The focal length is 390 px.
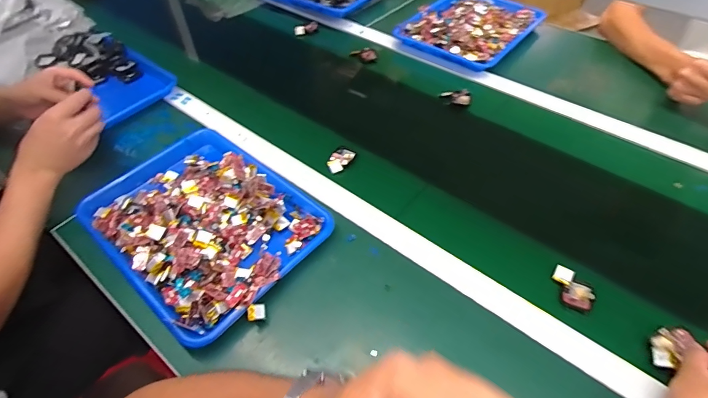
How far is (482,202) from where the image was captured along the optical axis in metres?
1.429

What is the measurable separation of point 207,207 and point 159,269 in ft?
0.337

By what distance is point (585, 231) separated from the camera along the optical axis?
123.1cm

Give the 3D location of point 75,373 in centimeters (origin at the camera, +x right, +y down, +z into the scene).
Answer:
(-48.9, 30.7, 68.7)

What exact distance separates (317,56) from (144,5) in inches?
23.40

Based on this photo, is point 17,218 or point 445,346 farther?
point 17,218

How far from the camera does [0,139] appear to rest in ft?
2.163

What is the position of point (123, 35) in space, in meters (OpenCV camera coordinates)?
(-0.755, -0.536, 1.279)

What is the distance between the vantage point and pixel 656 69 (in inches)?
29.82

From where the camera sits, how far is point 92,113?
1.894 feet

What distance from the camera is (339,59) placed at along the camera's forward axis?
1267mm

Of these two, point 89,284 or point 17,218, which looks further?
point 89,284

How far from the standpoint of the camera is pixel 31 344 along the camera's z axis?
0.590 m

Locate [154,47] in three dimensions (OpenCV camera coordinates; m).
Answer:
(-0.714, -0.542, 1.401)

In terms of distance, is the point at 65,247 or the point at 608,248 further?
the point at 608,248

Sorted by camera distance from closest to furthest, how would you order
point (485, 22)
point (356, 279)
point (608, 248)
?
point (356, 279) < point (485, 22) < point (608, 248)

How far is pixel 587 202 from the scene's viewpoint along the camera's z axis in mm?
1232

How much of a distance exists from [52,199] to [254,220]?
1.014 ft

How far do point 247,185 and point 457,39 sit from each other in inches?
22.09

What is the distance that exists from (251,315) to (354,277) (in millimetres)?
140

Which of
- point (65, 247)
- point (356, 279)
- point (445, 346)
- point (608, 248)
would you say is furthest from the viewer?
point (608, 248)

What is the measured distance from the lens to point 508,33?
2.815 feet

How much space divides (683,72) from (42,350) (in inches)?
45.37
